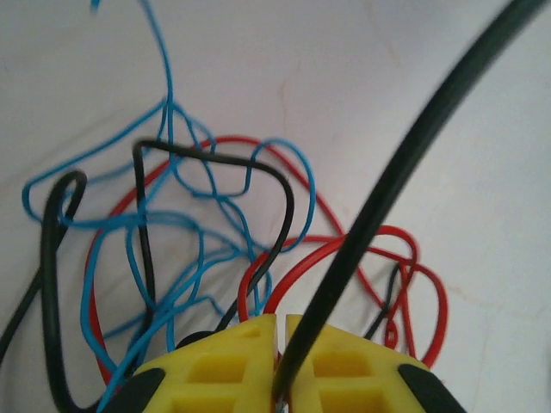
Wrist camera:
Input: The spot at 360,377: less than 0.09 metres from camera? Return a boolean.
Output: True
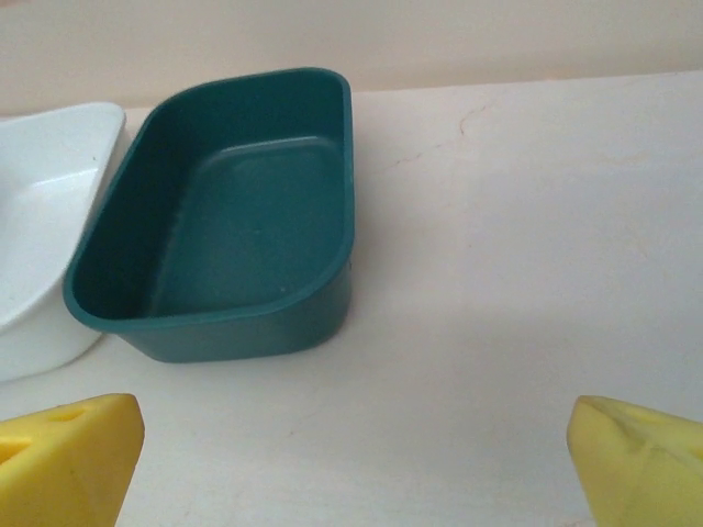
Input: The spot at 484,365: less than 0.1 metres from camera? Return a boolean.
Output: False
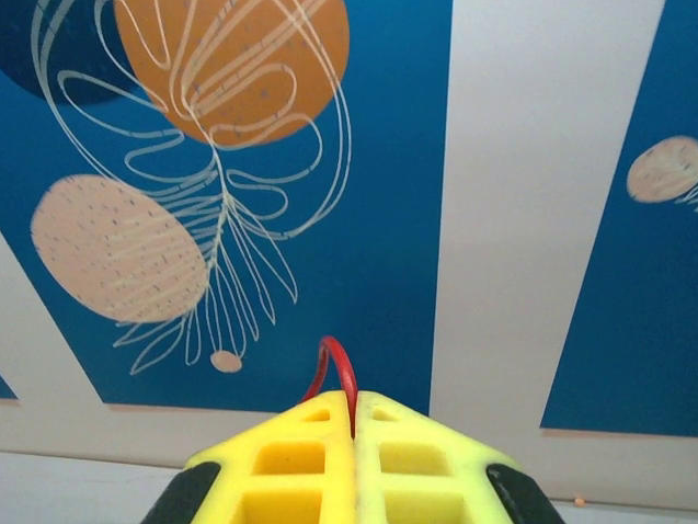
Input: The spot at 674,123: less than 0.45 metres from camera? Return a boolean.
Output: True
